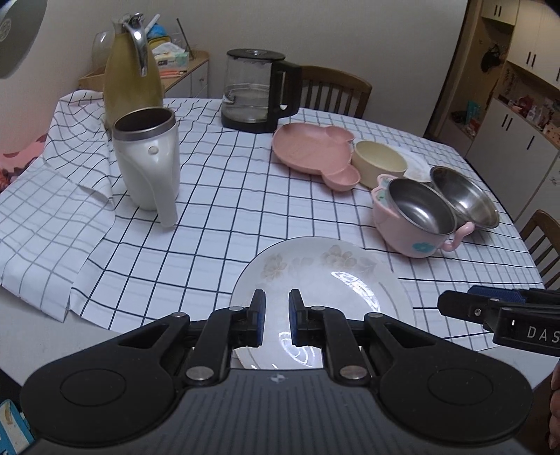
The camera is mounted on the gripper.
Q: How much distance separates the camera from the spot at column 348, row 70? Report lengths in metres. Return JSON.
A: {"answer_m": 1.117}
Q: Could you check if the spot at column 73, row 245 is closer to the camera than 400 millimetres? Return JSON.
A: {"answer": true}
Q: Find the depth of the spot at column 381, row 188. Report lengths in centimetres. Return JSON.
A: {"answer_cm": 36.1}
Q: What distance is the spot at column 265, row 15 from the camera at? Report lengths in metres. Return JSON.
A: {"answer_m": 0.914}
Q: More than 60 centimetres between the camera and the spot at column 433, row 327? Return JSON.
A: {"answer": false}
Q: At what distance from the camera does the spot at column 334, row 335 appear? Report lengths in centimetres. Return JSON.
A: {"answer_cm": 8.0}
